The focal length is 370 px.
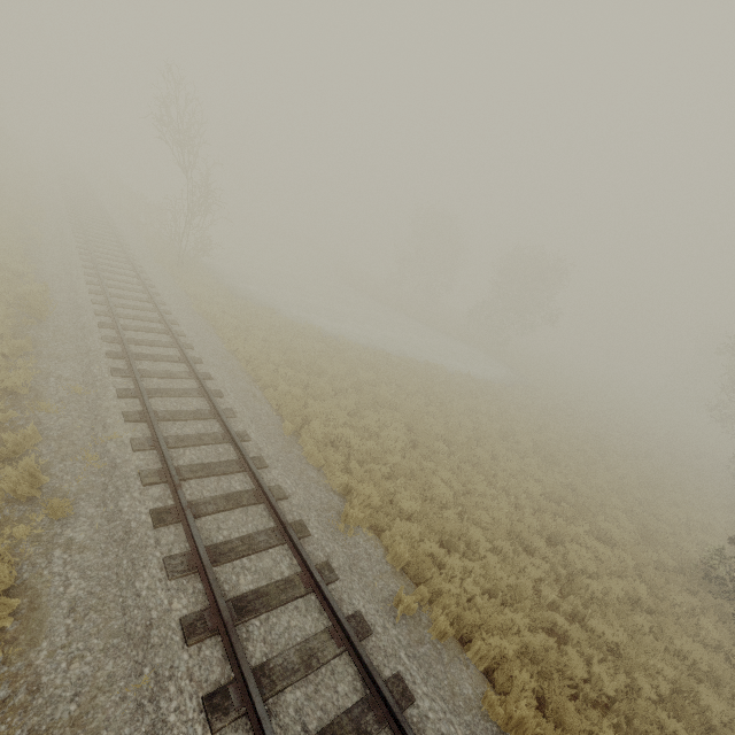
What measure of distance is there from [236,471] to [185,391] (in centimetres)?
325

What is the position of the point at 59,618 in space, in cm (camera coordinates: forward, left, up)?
(463, 389, -316)

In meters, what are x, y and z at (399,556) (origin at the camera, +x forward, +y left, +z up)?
(7.66, -0.66, -3.94)

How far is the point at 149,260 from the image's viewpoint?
20219mm

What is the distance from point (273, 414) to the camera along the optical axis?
11.0m

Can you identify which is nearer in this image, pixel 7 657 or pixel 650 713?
pixel 7 657

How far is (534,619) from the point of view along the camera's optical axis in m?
7.63

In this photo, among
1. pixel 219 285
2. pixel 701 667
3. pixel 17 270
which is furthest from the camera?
pixel 219 285

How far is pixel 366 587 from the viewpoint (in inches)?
263

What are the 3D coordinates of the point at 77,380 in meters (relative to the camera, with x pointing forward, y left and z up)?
(8.82, 6.96, -0.32)

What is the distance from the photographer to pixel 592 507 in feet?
44.6

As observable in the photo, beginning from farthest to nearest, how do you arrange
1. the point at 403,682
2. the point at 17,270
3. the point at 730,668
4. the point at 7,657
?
the point at 17,270
the point at 730,668
the point at 403,682
the point at 7,657

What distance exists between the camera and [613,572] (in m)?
10.9

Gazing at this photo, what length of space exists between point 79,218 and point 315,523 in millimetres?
23498

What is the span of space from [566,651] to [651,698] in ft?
5.25

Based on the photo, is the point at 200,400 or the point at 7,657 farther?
the point at 200,400

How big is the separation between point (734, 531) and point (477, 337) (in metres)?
27.8

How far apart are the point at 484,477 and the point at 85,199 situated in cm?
3363

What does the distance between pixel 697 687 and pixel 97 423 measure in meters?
14.4

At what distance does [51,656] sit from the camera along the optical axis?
430cm

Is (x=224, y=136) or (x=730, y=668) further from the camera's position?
(x=224, y=136)
